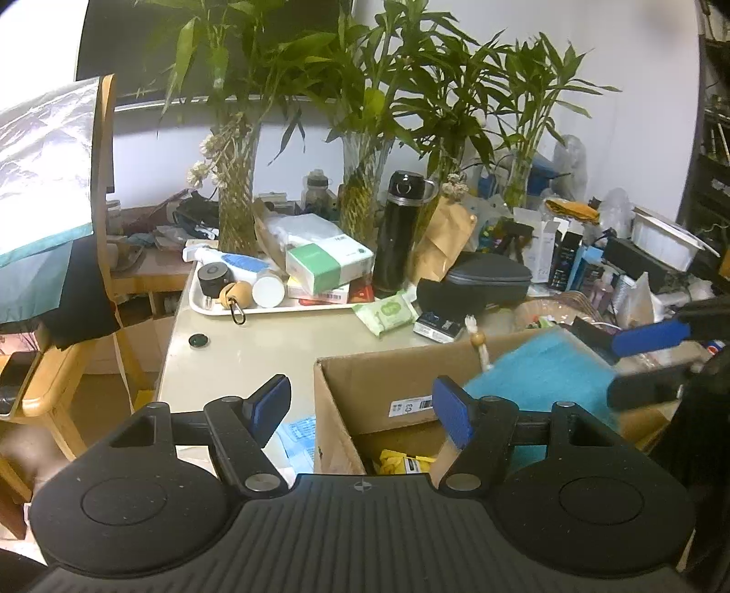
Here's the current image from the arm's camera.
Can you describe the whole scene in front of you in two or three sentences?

I'm looking at a cluttered pale table with an open cardboard box near me and a white tray of assorted items further back. Tall leafy green plants in glass vases stand behind the tray, against a pale wall. A wooden chair with silvery and bluish material draped over it is on the left.

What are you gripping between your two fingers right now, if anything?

Nothing, as far as I can see.

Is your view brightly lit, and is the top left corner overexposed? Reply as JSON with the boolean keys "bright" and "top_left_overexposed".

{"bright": true, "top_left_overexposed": true}

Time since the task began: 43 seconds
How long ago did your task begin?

My task began 43 seconds ago.

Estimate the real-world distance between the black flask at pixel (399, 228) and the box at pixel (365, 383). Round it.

0.39 meters

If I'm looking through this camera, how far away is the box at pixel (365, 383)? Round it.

0.25 meters

